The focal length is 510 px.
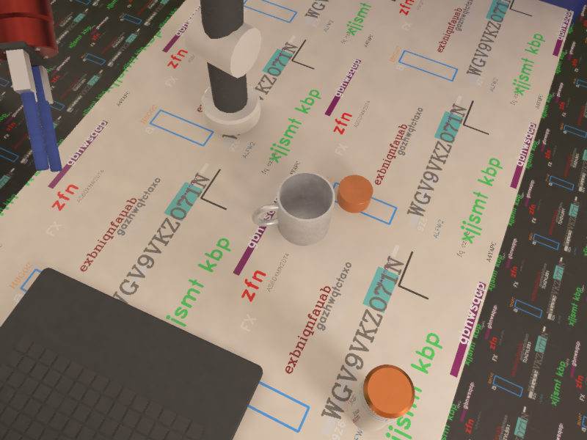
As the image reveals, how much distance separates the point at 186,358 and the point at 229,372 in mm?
58

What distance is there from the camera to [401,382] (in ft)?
1.704

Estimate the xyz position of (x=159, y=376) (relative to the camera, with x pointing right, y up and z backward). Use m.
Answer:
(-0.166, -0.195, -0.633)

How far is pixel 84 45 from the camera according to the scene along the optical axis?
202.8 cm

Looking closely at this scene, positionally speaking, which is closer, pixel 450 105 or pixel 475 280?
pixel 475 280

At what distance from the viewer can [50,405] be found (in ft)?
2.008

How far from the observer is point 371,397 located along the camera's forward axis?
1.677 ft

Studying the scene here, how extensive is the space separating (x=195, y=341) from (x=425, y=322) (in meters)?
0.308

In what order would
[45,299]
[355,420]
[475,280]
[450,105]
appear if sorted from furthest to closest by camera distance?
1. [450,105]
2. [475,280]
3. [45,299]
4. [355,420]

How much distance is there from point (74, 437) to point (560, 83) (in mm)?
2087

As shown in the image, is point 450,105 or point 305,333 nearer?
point 305,333

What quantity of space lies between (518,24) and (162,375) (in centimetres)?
88.5

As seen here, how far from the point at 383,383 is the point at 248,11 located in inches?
29.05

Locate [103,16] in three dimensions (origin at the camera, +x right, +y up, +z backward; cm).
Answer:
(-78.9, 84.4, -210.9)

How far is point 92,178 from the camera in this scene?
77.9 cm

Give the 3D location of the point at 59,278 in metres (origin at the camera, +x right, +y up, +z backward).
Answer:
(-0.317, -0.079, -0.689)

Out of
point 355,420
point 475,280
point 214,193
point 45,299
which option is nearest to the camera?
point 355,420

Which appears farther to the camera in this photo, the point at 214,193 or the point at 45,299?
the point at 214,193

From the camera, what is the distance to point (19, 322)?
65.9 centimetres

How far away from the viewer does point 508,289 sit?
159.5 cm

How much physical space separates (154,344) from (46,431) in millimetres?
153

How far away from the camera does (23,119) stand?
184.6cm

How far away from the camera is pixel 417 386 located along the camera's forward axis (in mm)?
648
